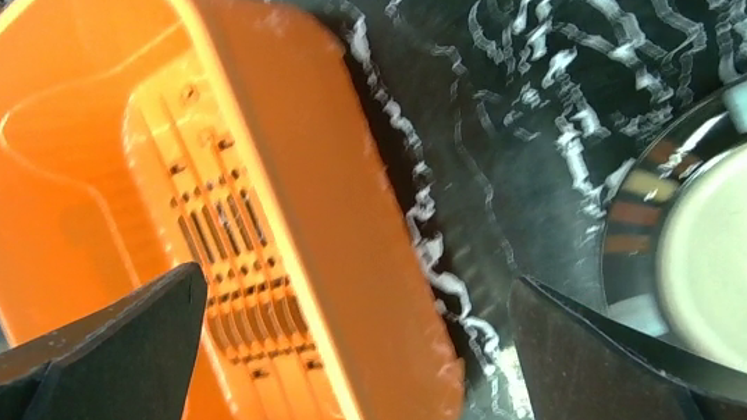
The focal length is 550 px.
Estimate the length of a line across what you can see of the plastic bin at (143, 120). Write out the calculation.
Real size ≈ 28.4 cm
Edges: (5, 331), (390, 186)
Size in pixels = √((390 - 5)² + (331 - 186)²) = 411 px
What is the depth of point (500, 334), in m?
0.389
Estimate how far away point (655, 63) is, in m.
0.303
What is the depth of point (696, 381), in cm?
7.6
